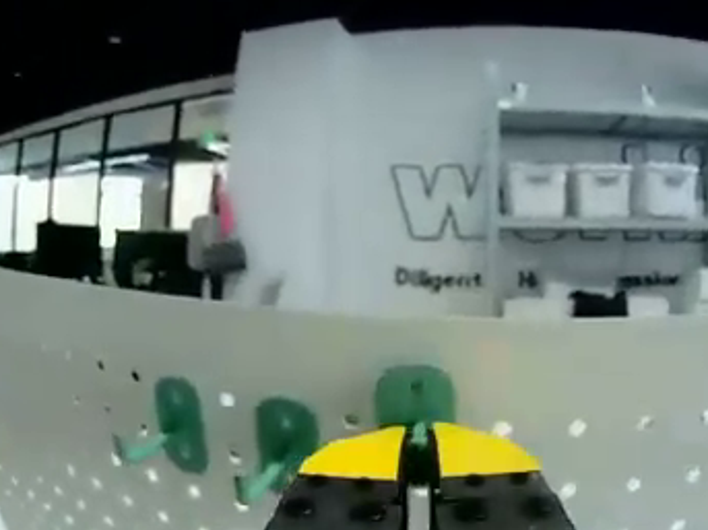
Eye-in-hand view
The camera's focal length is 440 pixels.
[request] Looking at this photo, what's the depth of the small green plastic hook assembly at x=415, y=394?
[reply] 14 cm.
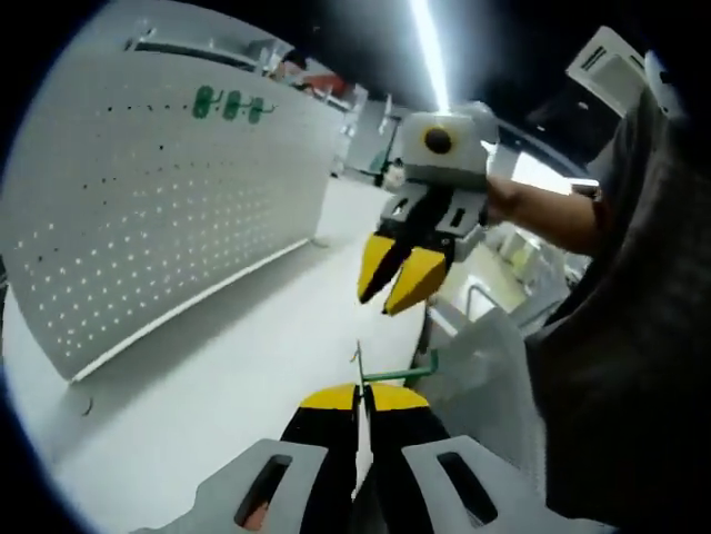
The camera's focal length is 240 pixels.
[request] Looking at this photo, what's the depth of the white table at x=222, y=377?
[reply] 25 cm.
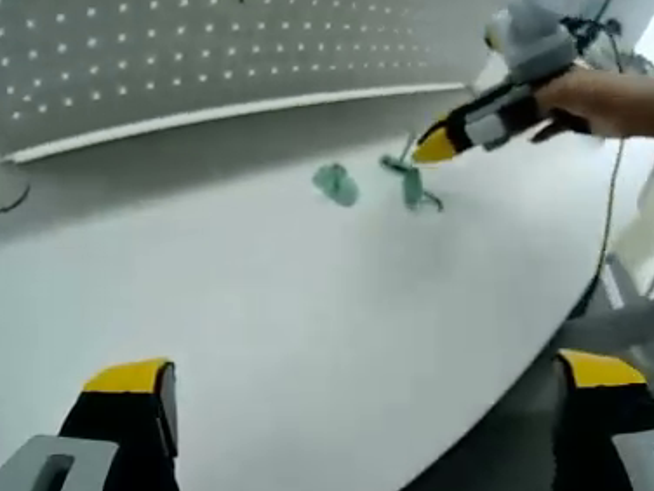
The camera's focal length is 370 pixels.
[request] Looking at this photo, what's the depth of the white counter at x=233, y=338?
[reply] 23 cm.
